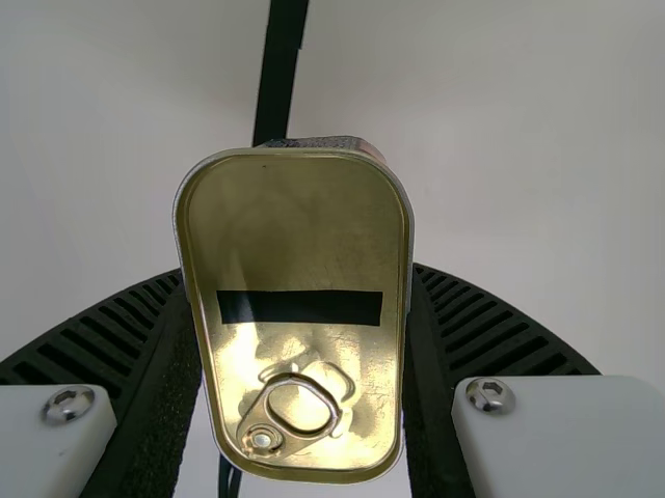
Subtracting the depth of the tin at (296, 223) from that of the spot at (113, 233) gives 14 cm.
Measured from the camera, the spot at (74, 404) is 6 cm away.
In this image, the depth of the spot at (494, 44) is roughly 22 cm.
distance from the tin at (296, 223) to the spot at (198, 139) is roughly 16 cm
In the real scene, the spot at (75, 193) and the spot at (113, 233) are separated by 3 cm, point to point.
